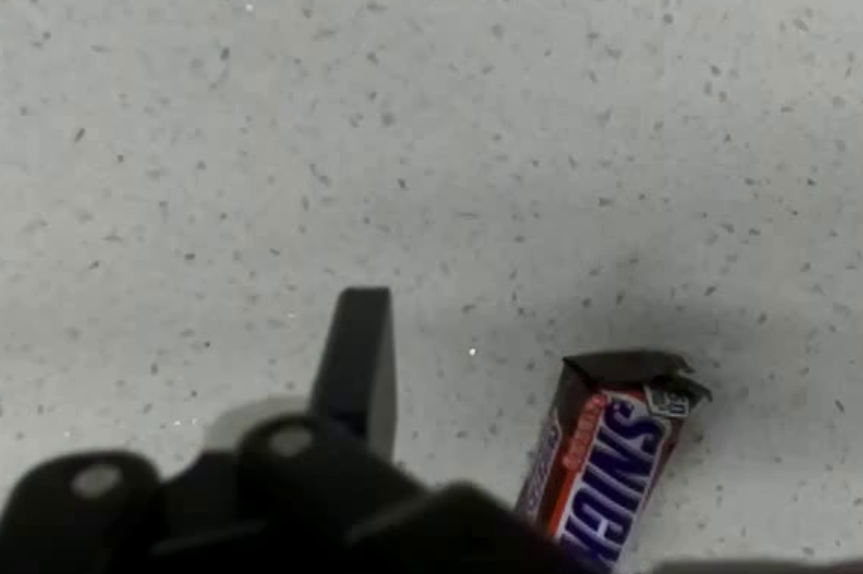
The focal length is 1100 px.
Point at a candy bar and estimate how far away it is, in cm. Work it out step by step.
Location: (617, 453)
Endpoints: (549, 410), (661, 472)
Size in the image = sqrt((661 - 549)**2 + (472 - 410)**2) = 128 px
True size ~ 3.1 cm
Distance from the camera = focal length * true size / size in the image = 1100 * 3.1 / 128 = 26.6 cm
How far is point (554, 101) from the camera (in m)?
0.269
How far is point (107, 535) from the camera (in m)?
0.097
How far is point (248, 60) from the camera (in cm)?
26.1
